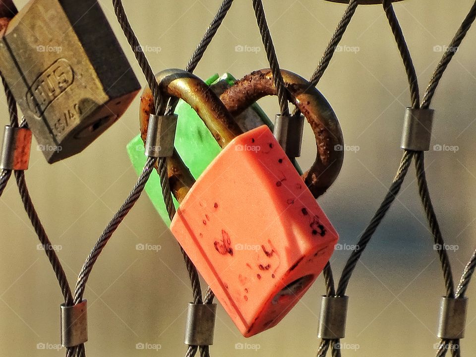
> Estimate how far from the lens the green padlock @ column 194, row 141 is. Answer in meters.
0.221 meters.
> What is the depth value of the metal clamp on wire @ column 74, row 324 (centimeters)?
19.8 centimeters.
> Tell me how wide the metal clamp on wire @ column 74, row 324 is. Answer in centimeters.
0.7 centimeters.
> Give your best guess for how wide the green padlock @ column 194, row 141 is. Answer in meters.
0.040 meters.
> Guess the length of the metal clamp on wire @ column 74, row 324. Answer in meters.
0.012 meters.
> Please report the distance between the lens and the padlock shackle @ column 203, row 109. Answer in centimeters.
18.7 centimeters.
